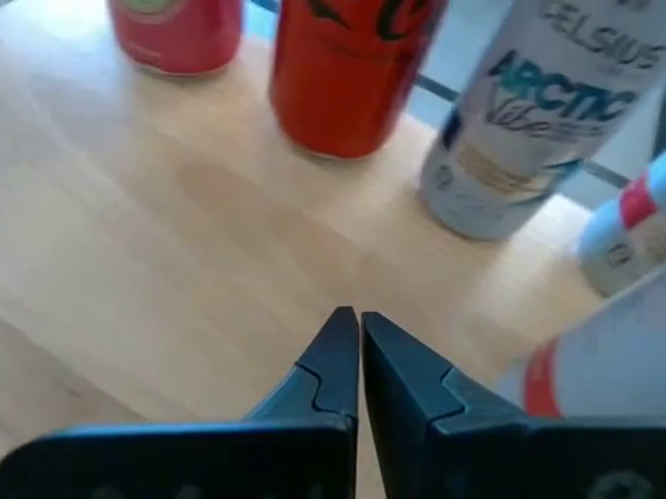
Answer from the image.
- sensor-to-spot at (516,128) distance: 0.157 m.
- lens-to-spot at (121,397) distance: 0.153 m.
- distance from camera to the spot at (507,374): 0.176 m.
- which nearer the spot at (434,257) vs the spot at (412,112): The spot at (434,257).
- the spot at (67,232) camera depth: 0.180 m.
- lens-to-spot at (89,390) distance: 0.153 m.
- dist the spot at (516,128) to the spot at (434,257): 0.068 m.
